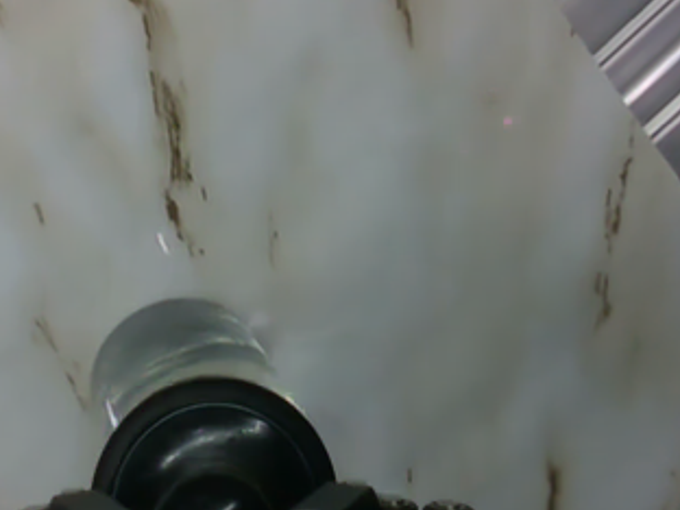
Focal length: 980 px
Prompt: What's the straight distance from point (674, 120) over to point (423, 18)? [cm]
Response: 11.9 cm

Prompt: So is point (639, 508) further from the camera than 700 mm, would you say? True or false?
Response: false

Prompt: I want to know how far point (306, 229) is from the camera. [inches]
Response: 14.3 in

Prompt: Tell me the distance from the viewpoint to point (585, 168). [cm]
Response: 39.5 cm

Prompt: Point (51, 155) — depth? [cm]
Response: 32.1 cm

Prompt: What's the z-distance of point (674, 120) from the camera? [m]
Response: 0.404 m

